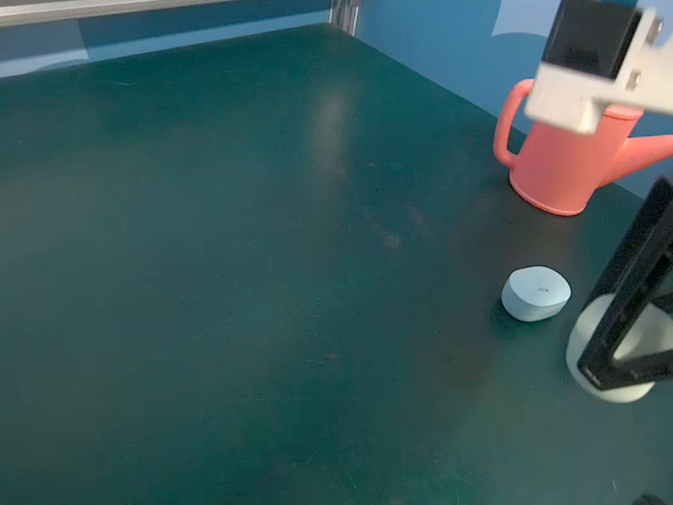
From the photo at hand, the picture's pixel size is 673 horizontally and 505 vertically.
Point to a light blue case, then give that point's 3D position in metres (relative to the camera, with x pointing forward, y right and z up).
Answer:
[535, 292], at (0.345, 0.161, -0.031)

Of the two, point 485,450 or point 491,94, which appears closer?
point 485,450

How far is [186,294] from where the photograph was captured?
12.71 inches

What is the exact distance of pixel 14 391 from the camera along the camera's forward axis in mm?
263

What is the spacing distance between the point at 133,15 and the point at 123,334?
14.74 inches

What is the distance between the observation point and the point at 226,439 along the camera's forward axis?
260 millimetres

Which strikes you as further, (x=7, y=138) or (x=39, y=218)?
(x=7, y=138)

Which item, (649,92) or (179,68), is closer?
(649,92)

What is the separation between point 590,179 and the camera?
0.44 metres

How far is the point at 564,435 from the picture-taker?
11.51 inches

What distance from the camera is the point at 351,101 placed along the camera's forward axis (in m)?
0.56

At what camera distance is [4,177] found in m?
0.37

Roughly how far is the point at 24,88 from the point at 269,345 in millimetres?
343

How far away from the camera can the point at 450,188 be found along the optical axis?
0.47 m

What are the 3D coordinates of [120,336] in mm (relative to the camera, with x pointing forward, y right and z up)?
(294, -130, -49)

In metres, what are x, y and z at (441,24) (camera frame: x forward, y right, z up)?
(0.640, 0.154, 0.305)

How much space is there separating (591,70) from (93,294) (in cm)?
30.7
